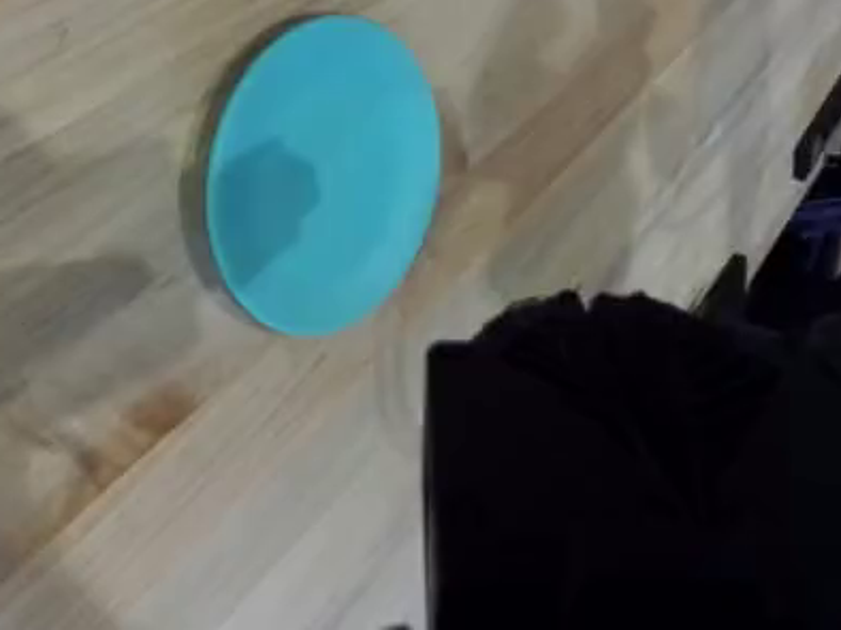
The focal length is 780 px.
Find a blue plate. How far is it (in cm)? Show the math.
Location: (323, 171)
Edge pixels: (323, 16), (323, 334)
Apparent size = 334 − 16 = 318 px
Real size ≈ 11.4 cm
Distance from the camera = focal length × real size ÷ apparent size = 780 × 11.4 ÷ 318 = 28.0 cm
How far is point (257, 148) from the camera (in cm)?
25.2
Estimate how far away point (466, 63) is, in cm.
33.6
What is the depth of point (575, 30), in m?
0.402
